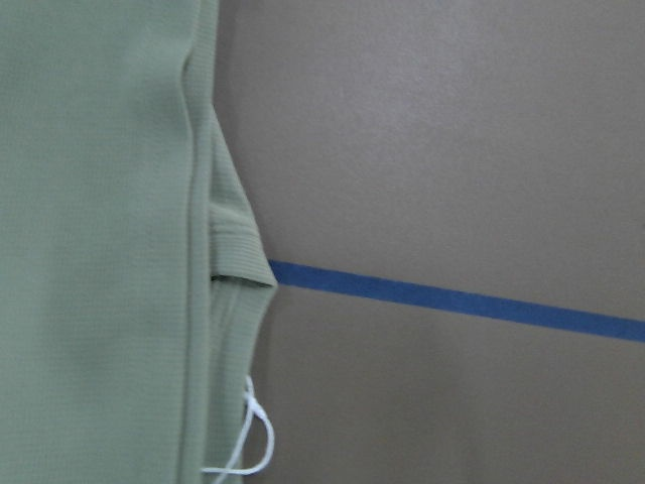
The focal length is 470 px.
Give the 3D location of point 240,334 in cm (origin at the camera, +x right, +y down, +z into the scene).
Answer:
(-3.5, 4.0, 19.7)

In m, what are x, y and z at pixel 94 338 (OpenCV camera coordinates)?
(-0.094, 0.040, 0.191)

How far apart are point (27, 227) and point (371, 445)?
0.561 feet

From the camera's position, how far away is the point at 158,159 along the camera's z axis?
20.4cm

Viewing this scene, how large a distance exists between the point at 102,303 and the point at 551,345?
0.652 ft

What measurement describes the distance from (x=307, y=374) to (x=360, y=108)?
0.124 m

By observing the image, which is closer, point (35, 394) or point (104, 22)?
point (35, 394)

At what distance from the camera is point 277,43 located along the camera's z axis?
22.0 cm

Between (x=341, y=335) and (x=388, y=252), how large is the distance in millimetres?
43

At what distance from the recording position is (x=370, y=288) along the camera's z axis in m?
0.209

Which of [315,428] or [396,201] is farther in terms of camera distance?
[396,201]

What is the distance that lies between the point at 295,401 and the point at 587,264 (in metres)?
0.151

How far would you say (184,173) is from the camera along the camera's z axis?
0.203 m

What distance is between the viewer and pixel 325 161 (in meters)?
0.214

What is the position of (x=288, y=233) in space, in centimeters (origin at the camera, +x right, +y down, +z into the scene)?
(-1.6, -0.3, 20.8)

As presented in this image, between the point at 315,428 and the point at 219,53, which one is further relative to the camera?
the point at 219,53

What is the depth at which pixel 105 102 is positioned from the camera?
0.675 feet

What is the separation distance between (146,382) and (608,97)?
0.854 ft

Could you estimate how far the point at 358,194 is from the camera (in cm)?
21.5

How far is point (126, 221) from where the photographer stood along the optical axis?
197 millimetres

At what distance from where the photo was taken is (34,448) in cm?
18.2
